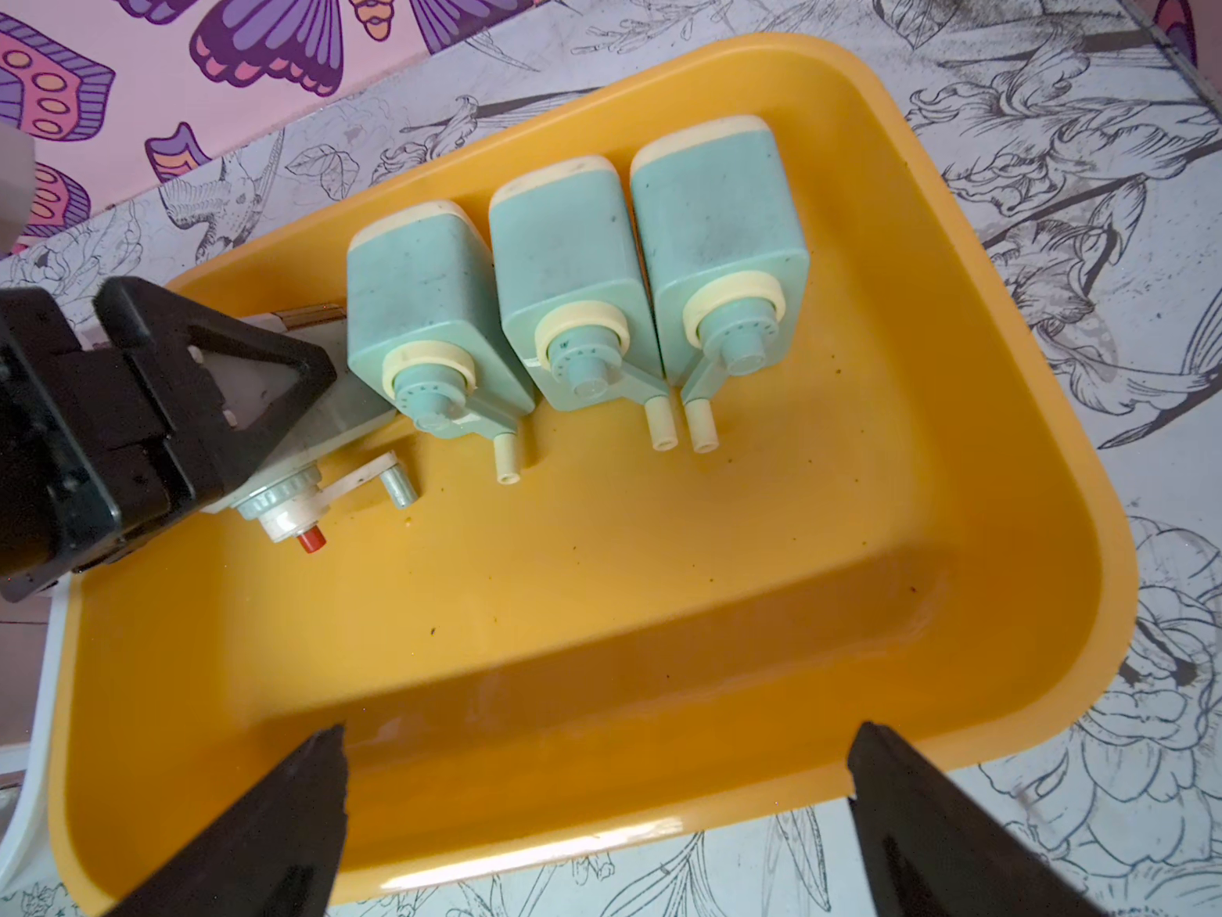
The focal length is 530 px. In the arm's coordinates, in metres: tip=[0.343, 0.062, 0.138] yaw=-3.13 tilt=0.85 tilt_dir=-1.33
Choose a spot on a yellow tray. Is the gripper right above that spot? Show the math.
Yellow tray: at (672, 634)
Where the gripper would land: (676, 714)
Error right in the image ≈ -0.001 m
Error up in the image ≈ 0.028 m
Image right, in the arm's axes = (cos(yaw), sin(yaw)) = (cos(-3.13), sin(-3.13)) = (-1.000, -0.012)
Image up, in the arm's axes = (-sin(yaw), cos(yaw)) = (0.012, -1.000)
Move = error right · image right + error up · image up = -0.001 · (-1.000, -0.012) + 0.028 · (0.012, -1.000) = (0.001, -0.028) m
New position = tip + move = (0.343, 0.062) + (0.001, -0.028) = (0.344, 0.034) m
Length of the move = √(0.001² + (-0.028)²) = 0.028 m
Lined up (within 0.02 m)? 0.028 ≥ 0.02, so no
